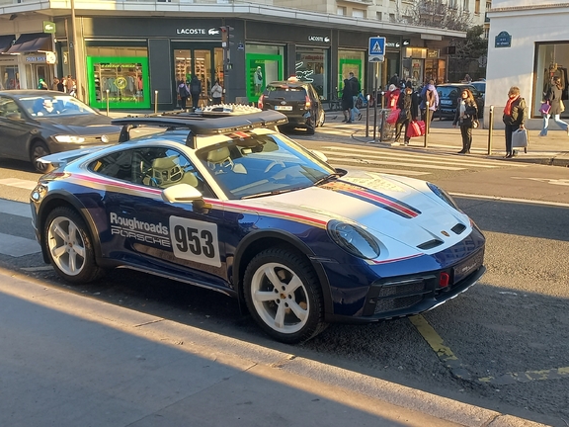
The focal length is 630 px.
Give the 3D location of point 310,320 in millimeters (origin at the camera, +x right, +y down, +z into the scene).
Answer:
(181, 740, 4346)

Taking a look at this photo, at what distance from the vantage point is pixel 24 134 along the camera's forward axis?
1231 cm

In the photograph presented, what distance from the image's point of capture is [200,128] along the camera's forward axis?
16.9 feet

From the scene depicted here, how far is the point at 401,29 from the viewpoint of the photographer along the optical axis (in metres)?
40.3

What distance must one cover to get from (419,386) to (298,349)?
93cm

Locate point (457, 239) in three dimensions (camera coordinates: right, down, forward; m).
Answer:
(1.29, 0.19, 4.67)

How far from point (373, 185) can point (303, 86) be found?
16.5 meters

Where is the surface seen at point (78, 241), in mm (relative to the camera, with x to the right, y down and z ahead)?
(-1913, 262, 5872)

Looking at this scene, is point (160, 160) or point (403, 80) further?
point (403, 80)

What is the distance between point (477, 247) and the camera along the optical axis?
15.8 feet

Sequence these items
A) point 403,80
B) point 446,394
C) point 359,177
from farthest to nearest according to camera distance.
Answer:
1. point 403,80
2. point 359,177
3. point 446,394

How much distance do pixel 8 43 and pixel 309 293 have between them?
35518 millimetres

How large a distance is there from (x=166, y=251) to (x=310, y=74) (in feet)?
107

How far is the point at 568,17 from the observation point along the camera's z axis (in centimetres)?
2132

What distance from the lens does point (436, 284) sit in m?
4.31

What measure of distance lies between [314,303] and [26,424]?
192 centimetres

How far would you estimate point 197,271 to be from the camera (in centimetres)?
502

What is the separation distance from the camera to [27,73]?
1402 inches

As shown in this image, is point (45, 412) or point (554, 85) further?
point (554, 85)

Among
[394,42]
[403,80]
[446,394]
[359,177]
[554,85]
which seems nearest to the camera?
[446,394]

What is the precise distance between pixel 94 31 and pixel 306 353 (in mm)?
30433

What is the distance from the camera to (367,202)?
4789mm

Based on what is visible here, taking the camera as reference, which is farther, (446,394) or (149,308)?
(149,308)
